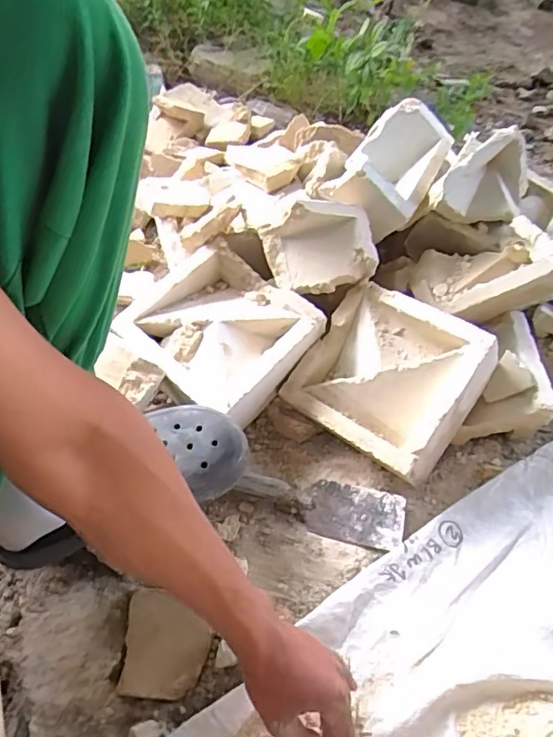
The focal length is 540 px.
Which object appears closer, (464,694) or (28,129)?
(28,129)

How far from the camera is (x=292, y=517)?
63.7 centimetres

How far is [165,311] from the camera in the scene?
0.70 meters

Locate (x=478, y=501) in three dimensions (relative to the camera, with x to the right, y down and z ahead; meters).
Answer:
(0.248, 0.163, 0.657)

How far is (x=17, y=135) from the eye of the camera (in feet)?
0.81

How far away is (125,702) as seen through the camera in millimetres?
525

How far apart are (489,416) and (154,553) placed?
1.644 feet

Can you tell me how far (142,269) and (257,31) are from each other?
0.83 metres

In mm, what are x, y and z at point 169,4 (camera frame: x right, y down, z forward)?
(-267, -912, 1341)

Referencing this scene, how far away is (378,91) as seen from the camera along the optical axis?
1303 mm

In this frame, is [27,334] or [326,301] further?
[326,301]

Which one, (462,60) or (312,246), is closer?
(312,246)

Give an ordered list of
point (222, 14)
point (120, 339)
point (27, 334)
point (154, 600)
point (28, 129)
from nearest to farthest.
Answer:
1. point (28, 129)
2. point (27, 334)
3. point (154, 600)
4. point (120, 339)
5. point (222, 14)

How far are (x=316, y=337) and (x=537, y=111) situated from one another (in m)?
1.67

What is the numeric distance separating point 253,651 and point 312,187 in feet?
1.97

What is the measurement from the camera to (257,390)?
661 millimetres

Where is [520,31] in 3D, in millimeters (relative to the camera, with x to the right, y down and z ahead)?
(1075, -1484, 2356)

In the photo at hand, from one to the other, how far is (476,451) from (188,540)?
1.586ft

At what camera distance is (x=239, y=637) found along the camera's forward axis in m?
0.42

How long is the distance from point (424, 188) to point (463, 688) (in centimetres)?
59.8

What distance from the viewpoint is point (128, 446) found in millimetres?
325

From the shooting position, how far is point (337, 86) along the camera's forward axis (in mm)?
1202

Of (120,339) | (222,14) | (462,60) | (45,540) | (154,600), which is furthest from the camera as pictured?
(462,60)
